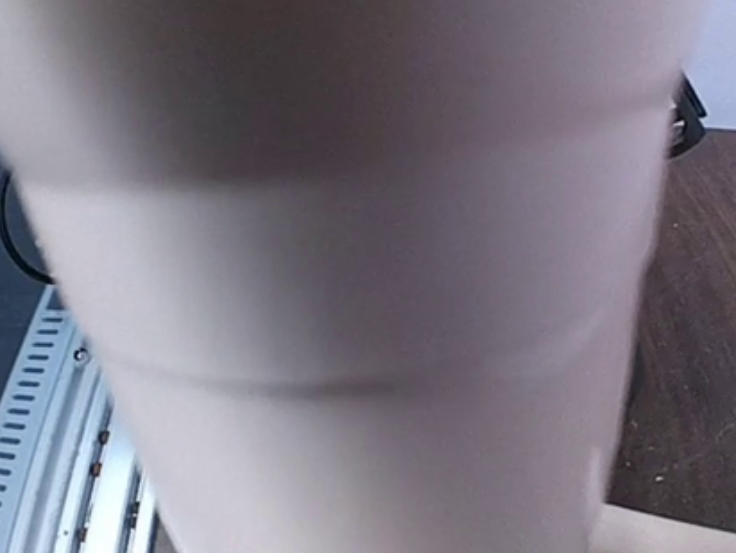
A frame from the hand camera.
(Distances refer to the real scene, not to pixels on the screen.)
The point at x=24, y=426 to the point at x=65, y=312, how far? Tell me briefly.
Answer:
About 0.095 metres, straight-line.
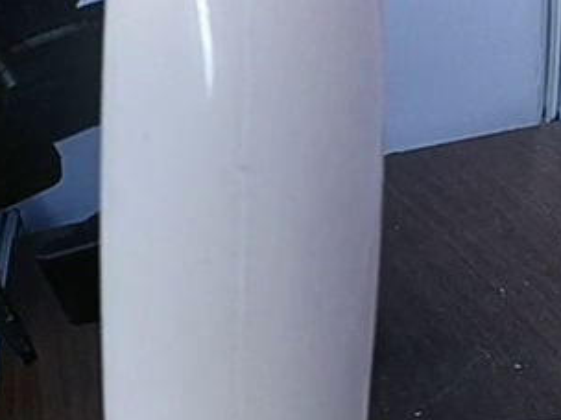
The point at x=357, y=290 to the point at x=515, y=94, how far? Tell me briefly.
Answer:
About 0.841 metres, straight-line.
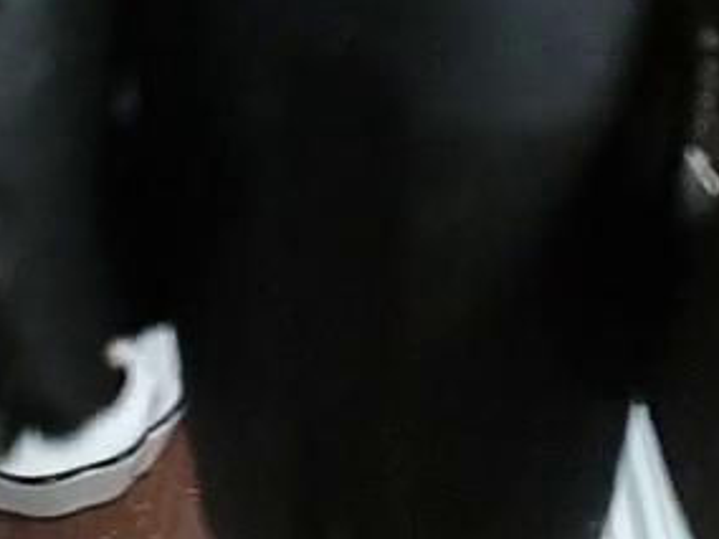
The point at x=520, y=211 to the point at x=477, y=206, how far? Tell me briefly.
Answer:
About 0.002 metres, straight-line.
